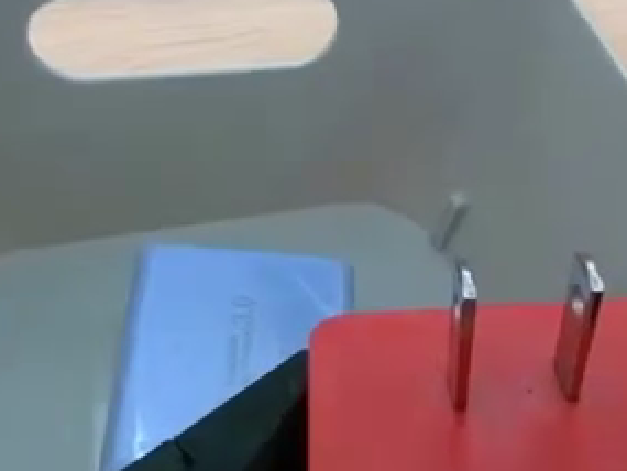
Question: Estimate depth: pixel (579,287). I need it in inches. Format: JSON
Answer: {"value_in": 2.9}

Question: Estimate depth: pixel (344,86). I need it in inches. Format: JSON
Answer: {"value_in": 6.5}

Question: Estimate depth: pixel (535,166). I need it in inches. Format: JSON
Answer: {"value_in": 5.9}

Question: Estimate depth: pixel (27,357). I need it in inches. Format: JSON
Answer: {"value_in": 6.5}

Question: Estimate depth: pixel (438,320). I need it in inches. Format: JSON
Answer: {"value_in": 3.5}

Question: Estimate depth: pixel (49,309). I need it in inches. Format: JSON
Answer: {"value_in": 6.8}

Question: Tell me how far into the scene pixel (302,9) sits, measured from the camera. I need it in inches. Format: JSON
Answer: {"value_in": 9.8}

